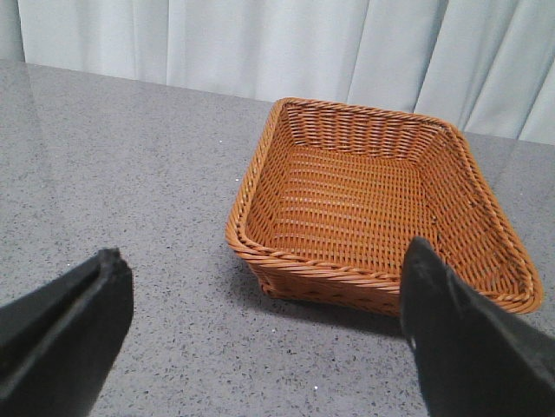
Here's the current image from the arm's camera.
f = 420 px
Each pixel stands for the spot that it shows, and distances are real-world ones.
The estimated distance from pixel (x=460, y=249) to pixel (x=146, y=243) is 29.8 cm.
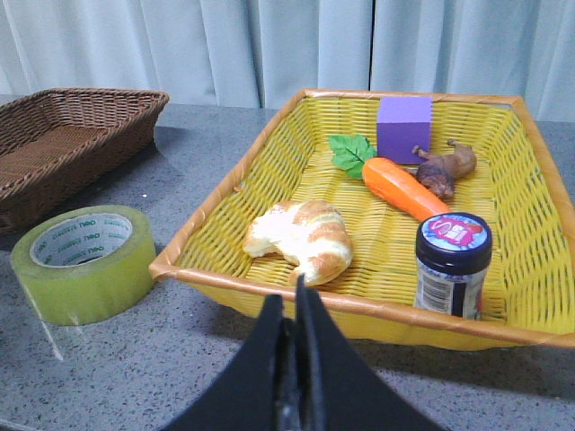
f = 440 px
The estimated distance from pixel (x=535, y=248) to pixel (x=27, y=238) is 42.1 cm.
